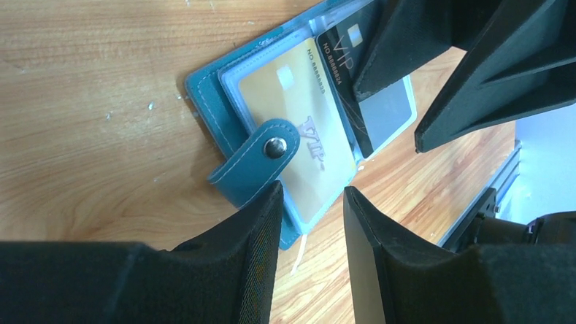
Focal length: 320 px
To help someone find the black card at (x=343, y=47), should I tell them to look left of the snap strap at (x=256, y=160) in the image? no
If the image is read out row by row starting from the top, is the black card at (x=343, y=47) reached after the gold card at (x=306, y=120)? no
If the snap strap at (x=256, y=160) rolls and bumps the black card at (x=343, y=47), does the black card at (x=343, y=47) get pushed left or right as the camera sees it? right
